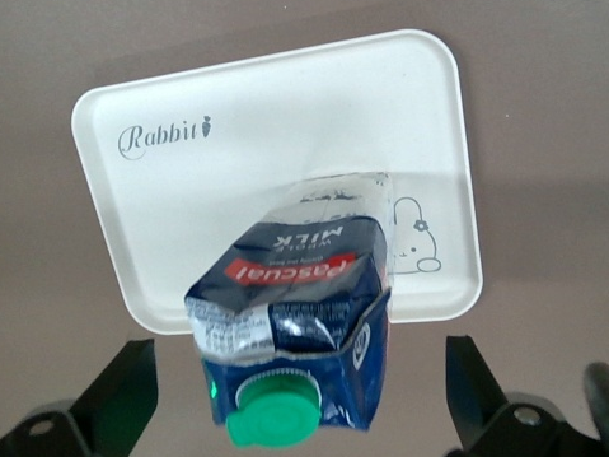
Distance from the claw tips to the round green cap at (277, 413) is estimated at 0.026 m.
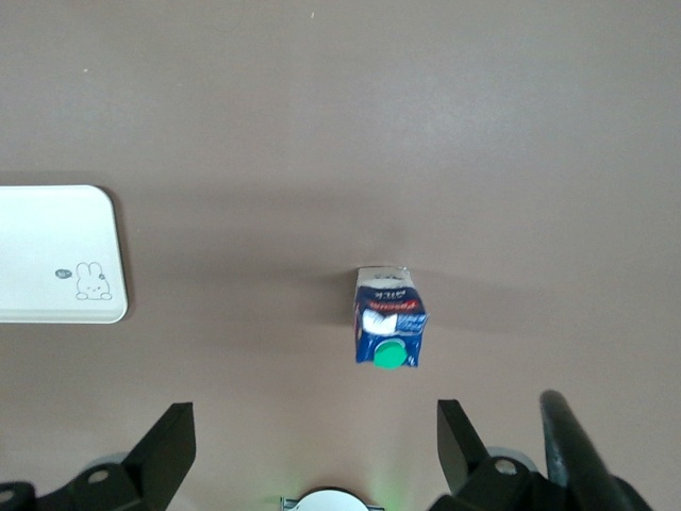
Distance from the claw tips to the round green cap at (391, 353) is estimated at 0.282 m.
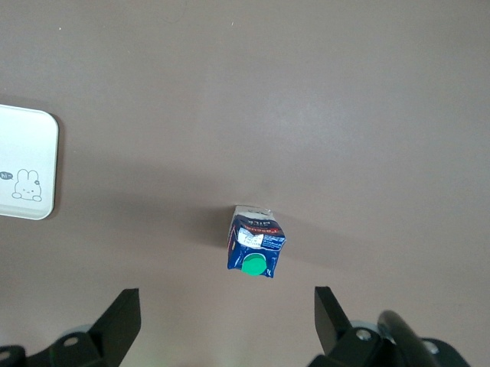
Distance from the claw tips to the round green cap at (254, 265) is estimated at 0.256 m.
